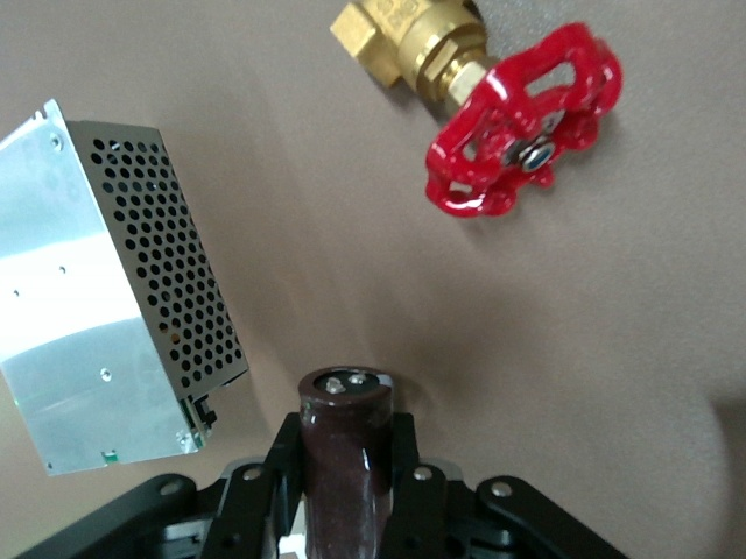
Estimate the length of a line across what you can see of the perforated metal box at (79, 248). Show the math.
Real size ≈ 12.7 cm
Opposite edges: (30, 120), (158, 455)
Size in pixels = √((158 - 30)² + (455 - 120)²) = 359 px
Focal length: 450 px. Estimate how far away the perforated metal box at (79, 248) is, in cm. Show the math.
Depth = focal length · real size / size in pixels = 450 · 12.7 / 359 = 15.9 cm
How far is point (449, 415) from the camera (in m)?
0.16
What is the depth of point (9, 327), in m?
0.18
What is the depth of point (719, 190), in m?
0.12
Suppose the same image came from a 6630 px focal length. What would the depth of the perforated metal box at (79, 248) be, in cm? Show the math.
Depth = focal length · real size / size in pixels = 6630 · 12.7 / 359 = 234.5 cm
